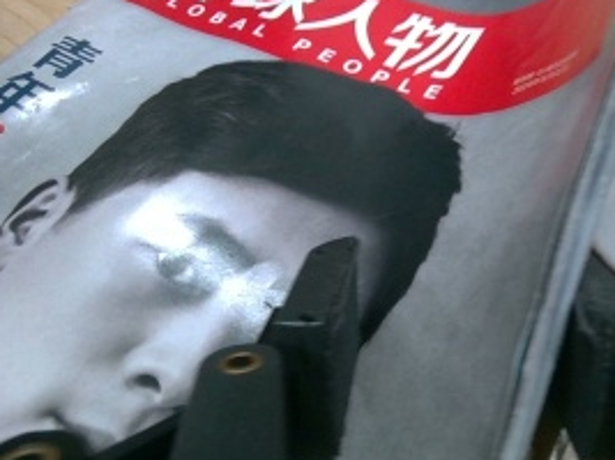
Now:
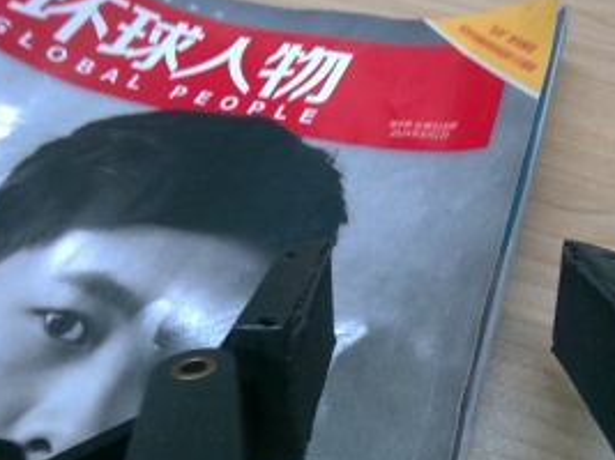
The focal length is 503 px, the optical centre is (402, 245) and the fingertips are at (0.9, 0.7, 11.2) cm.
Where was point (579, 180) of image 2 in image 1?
out of view
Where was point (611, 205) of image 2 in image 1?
out of view
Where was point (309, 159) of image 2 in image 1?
[431, 135]
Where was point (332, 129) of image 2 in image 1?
[455, 104]
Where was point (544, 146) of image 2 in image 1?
out of view
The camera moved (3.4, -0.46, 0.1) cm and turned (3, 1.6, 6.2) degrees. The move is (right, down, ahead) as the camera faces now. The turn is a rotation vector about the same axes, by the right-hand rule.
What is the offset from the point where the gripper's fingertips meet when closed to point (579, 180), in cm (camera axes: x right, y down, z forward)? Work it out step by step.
In image 1: out of view, so can't triangulate
Estimated depth ≈ 14.1 cm
Right of the camera = (x − centre x) × depth ÷ focal length = (579 − 402) × 14.1 ÷ 503 = 5.0 cm
Down from the camera = (y − centre y) × depth ÷ focal length = (180 − 245) × 14.1 ÷ 503 = -1.8 cm
From the fingertips = (right, down, depth) − fingertips = (5.0, -1.8, 14.1) − (0.9, 0.7, 11.2) = (4.1, -2.5, 2.9) cm
If I closed now, would that point be between the fingertips? no
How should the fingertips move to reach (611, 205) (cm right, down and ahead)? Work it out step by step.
In image 1: out of view, so can't triangulate
Estimated depth ≈ 13.6 cm
Right of the camera = (x − centre x) × depth ÷ focal length = (611 − 402) × 13.6 ÷ 503 = 5.7 cm
Down from the camera = (y − centre y) × depth ÷ focal length = (205 − 245) × 13.6 ÷ 503 = -1.1 cm
From the fingertips = (right, down, depth) − fingertips = (5.7, -1.1, 13.6) − (0.9, 0.7, 11.2) = (4.8, -1.8, 2.4) cm
If I closed now, would that point be between the fingertips? no
